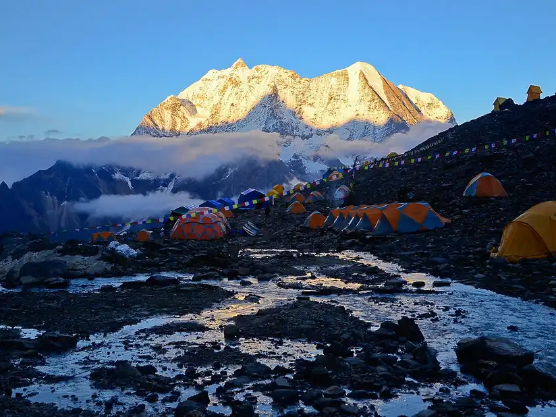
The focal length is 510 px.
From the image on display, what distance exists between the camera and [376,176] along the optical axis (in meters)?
53.0

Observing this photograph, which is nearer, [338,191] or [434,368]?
[434,368]

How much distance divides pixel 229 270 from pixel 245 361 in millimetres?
9002

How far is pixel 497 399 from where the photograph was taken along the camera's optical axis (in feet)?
19.4

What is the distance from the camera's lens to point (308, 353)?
7718mm

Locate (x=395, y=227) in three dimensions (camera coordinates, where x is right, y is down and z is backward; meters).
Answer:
(5.94, 0.98, -26.25)

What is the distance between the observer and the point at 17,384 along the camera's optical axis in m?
6.36

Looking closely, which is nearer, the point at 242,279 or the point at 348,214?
the point at 242,279

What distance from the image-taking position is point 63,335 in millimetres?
8339

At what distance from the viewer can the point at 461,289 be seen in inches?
514

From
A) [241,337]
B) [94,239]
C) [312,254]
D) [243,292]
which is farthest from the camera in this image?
[94,239]

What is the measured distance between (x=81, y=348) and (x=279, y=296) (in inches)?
217

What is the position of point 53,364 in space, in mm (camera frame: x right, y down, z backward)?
(-3240, 2247, -7281)

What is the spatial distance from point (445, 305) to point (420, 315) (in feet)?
4.12

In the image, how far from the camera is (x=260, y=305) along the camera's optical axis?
37.9 feet

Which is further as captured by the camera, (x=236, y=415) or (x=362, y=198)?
(x=362, y=198)

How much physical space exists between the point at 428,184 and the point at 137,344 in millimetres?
34904

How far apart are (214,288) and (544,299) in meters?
7.84

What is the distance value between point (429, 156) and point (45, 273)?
3785cm

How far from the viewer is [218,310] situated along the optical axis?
11.1m

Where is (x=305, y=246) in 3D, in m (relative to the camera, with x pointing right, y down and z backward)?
(1.35, 1.90, -25.58)

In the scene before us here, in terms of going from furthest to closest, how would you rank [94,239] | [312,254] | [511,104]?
1. [511,104]
2. [94,239]
3. [312,254]

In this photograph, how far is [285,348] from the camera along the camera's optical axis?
8028 mm
